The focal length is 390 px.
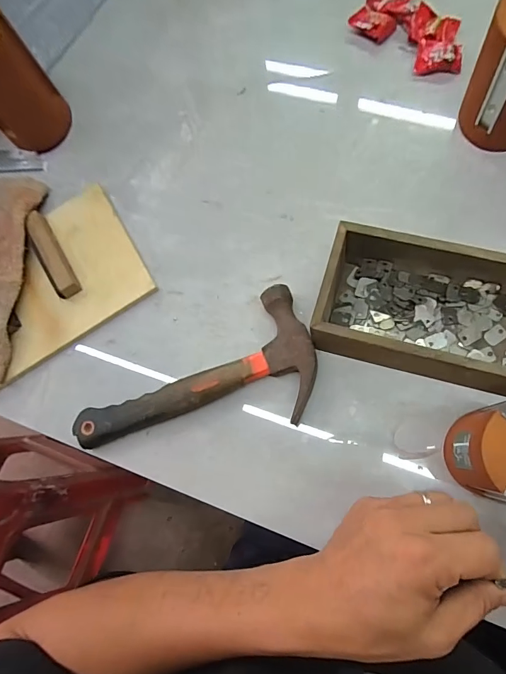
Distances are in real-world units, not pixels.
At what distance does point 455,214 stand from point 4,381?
19.78 inches

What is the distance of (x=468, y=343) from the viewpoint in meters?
0.350

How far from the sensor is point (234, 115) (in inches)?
19.16

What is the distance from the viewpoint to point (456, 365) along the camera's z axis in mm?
300

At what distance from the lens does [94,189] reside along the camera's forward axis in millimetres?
490

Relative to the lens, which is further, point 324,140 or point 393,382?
point 324,140

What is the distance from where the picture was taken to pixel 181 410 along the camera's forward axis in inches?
15.19

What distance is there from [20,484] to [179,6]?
83.3cm

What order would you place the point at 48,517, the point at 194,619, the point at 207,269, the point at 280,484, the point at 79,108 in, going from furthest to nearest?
the point at 48,517, the point at 79,108, the point at 207,269, the point at 280,484, the point at 194,619

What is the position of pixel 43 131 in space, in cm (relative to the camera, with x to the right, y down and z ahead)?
(-22.5, -21.5, 51.2)

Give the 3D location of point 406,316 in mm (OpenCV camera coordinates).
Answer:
(144, -17, 365)

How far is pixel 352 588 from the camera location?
0.608ft

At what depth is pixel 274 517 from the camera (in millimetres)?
346

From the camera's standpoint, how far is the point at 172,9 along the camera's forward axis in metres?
0.546

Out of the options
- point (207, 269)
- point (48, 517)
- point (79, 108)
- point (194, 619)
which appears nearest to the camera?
point (194, 619)

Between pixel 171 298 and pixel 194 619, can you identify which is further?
pixel 171 298

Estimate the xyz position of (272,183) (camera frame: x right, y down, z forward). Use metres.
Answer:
(0.024, -0.156, 0.456)

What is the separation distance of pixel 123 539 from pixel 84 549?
0.354 ft

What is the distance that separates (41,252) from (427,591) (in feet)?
1.557

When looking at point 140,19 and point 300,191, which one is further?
point 140,19

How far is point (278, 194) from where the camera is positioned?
1.482 feet

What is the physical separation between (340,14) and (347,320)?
14.10 inches

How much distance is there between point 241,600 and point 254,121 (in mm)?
469
